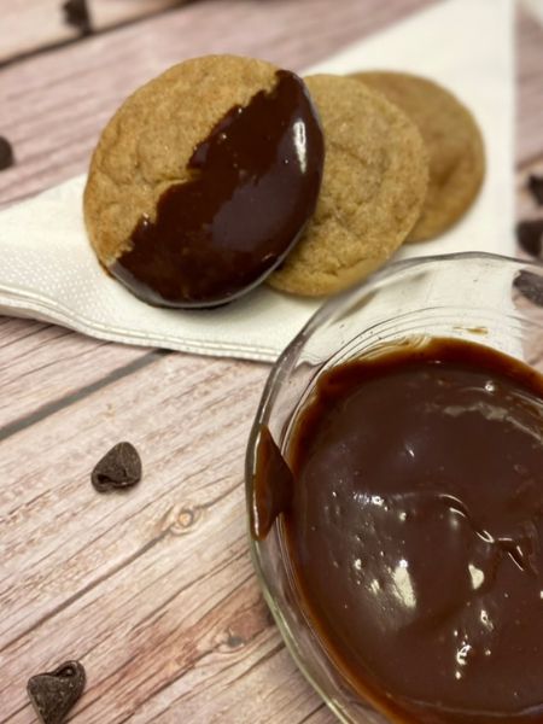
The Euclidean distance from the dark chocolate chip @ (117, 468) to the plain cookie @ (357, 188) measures 3.2 in.
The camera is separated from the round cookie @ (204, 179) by 9.4 in.
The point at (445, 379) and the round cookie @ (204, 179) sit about 2.6 in from each other.
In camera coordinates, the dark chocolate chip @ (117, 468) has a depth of 9.4 in.
